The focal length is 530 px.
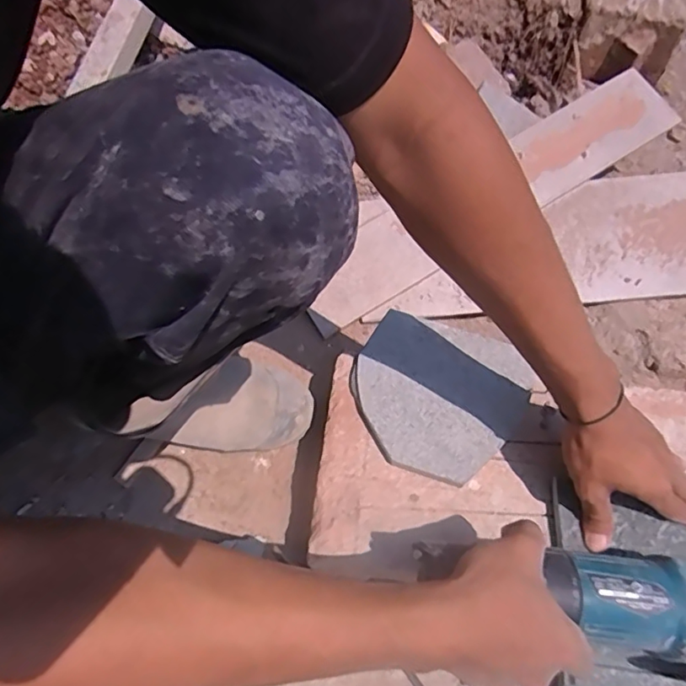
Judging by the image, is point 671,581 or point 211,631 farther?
point 671,581

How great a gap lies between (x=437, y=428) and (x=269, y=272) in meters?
0.300

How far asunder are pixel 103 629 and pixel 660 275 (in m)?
0.697

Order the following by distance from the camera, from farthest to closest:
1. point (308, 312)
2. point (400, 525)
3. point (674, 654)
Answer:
point (308, 312) → point (400, 525) → point (674, 654)

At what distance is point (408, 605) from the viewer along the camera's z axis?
0.276m

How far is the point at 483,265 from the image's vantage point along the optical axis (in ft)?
1.048

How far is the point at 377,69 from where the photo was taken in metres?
0.252

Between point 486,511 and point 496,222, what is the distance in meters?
0.268

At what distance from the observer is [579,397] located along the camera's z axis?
371 mm

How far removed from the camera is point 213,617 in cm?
24.3

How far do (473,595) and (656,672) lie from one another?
0.208 meters

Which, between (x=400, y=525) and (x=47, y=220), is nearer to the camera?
(x=47, y=220)

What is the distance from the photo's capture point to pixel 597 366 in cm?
36.6

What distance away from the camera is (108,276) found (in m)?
0.225

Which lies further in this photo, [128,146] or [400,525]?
[400,525]

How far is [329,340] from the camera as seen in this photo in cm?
65.6

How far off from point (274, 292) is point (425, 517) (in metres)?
0.293

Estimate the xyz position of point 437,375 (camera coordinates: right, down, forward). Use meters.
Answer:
(0.090, 0.031, 0.509)

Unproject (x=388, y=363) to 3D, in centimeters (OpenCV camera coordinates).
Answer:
(4.3, 2.0, 51.2)

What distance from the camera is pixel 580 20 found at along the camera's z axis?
799 mm

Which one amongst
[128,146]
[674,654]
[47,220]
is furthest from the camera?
[674,654]

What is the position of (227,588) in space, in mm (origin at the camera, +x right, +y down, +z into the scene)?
(-55, 117, 254)

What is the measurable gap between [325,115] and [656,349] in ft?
1.869
